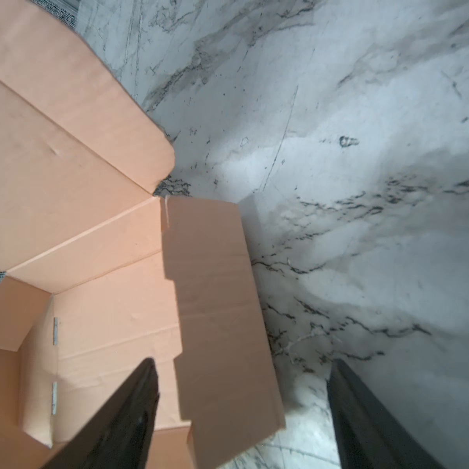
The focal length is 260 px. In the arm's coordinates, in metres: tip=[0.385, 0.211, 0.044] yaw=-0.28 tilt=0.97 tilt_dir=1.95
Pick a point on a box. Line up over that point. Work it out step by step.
Box: pixel (27, 160)
Where the gripper would land: (293, 362)
Gap right in the image ~ -0.060 m
Gap up in the image ~ 0.074 m
Image right, in the arm's axes = (cos(yaw), sin(yaw)) = (cos(-0.28), sin(-0.28)) = (0.961, -0.276)
Image up, in the arm's axes = (-sin(yaw), cos(yaw)) = (0.276, 0.961)
Move = gap right * image right + gap up * image up = -0.060 * (0.961, -0.276) + 0.074 * (0.276, 0.961) = (-0.037, 0.088) m
Goal = tip + move = (0.385, 0.211) + (-0.037, 0.088) = (0.348, 0.299) m
Length of the move = sqrt((-0.037)**2 + 0.088**2) = 0.095 m
Lined up already (within 0.02 m)? 0.095 >= 0.02, so no
